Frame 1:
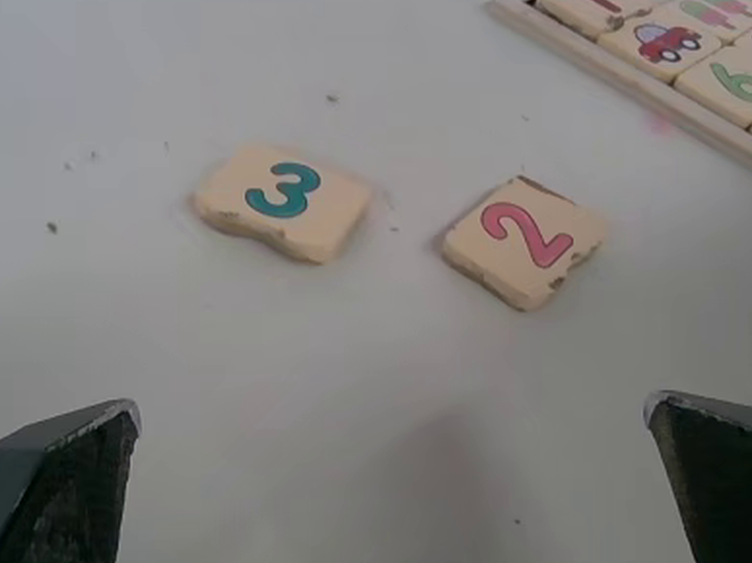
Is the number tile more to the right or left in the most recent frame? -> right
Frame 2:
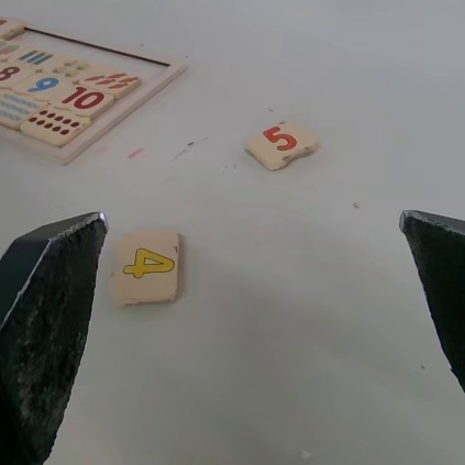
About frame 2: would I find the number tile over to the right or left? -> left
